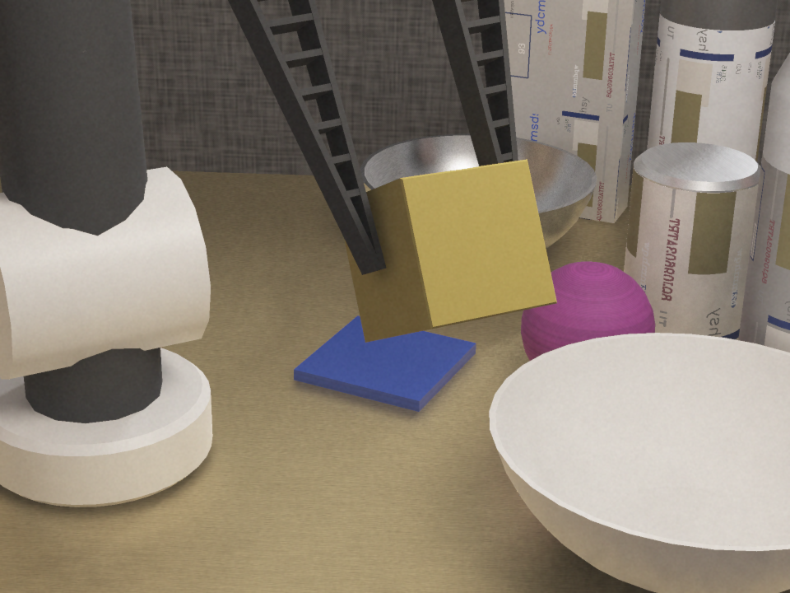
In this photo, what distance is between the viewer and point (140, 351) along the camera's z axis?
714mm

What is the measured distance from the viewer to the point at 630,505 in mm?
713

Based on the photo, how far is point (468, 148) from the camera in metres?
1.054

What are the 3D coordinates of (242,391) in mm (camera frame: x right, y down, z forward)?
(-85, 53, 818)

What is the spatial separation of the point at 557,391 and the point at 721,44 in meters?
0.336

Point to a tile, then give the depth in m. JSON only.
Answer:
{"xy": [386, 366], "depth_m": 0.833}

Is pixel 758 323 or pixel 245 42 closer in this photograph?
pixel 758 323

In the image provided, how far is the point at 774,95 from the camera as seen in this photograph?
716 mm

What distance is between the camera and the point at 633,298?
788 mm

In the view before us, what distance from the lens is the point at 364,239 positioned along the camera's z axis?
365mm

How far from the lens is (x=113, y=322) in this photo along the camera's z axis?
687 mm

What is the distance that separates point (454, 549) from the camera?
684 millimetres

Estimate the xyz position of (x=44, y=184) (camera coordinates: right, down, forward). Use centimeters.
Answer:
(-15.9, -5.1, 66.9)

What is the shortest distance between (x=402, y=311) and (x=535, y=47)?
683 mm

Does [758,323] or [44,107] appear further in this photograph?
[758,323]

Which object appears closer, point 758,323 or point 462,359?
point 758,323

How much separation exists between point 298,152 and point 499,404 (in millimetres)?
780

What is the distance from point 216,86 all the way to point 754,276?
2.516 ft

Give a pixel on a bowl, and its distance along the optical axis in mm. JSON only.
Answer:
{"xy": [657, 458], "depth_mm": 741}
